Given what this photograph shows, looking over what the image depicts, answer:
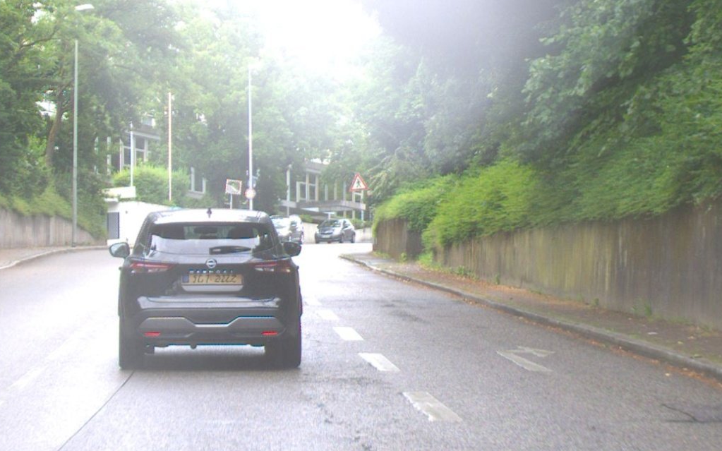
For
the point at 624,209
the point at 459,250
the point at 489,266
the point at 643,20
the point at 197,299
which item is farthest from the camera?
the point at 459,250

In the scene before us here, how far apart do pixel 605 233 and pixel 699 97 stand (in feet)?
25.1

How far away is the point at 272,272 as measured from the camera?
2313cm

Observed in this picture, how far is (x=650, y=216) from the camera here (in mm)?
34677

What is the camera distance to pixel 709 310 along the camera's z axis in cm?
3132

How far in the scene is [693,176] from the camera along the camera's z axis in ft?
102

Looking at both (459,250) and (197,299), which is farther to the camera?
(459,250)

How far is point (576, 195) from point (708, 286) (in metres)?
11.4

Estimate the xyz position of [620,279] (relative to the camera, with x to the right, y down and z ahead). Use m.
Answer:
(4.09, 0.84, 38.36)

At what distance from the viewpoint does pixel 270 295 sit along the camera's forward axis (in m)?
23.1

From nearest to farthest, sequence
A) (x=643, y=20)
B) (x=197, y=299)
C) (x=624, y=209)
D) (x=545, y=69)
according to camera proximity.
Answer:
(x=197, y=299)
(x=643, y=20)
(x=624, y=209)
(x=545, y=69)

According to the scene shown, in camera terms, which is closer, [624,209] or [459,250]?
[624,209]

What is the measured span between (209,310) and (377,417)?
14.6 ft

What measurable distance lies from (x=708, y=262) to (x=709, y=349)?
14.6 feet

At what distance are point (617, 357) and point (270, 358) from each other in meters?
6.41

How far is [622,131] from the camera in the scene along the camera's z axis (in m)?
38.3

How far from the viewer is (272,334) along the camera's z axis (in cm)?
2306

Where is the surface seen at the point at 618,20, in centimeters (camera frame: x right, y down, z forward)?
(372, -295, 3523)

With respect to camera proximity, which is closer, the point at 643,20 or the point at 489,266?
the point at 643,20

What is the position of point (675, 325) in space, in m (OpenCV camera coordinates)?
(4.20, 1.33, 32.51)

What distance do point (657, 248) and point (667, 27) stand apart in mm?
3335

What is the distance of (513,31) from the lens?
4130cm

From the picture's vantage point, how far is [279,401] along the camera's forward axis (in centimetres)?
2056
